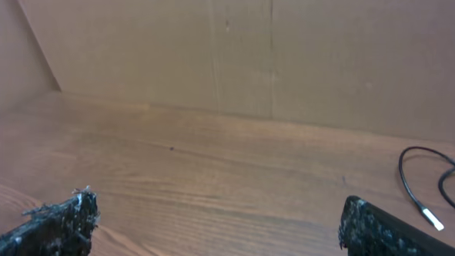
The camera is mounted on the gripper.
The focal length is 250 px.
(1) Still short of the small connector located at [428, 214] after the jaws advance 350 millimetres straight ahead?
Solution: no
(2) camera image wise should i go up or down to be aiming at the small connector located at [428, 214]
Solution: down
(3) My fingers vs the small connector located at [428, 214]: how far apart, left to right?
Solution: 299 millimetres right
